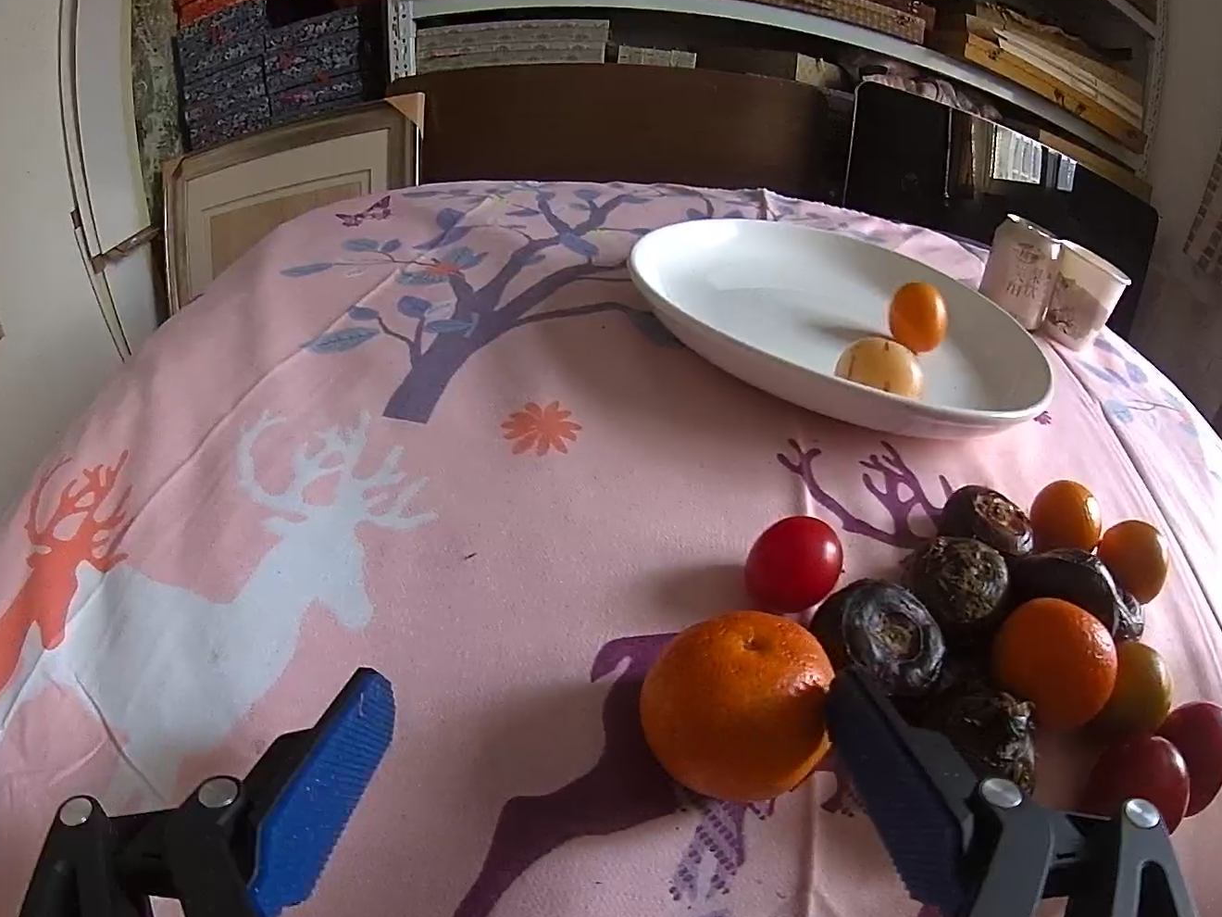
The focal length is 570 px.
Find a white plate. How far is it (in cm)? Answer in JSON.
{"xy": [771, 303], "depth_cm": 32.4}
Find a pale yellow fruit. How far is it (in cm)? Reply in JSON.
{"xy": [884, 365], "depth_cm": 20.8}
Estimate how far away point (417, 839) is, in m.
0.119
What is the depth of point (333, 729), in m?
0.086
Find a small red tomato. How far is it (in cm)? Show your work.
Pixel: (791, 570)
Opposite edges: (773, 524), (813, 604)
Size in pixels = √((813 − 773)² + (604 − 524)²) = 89 px
Physical size ≈ 2.7 cm
Depth = focal length × physical size ÷ size in pixels = 570 × 2.7 ÷ 89 = 17.3 cm
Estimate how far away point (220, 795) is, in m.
0.064
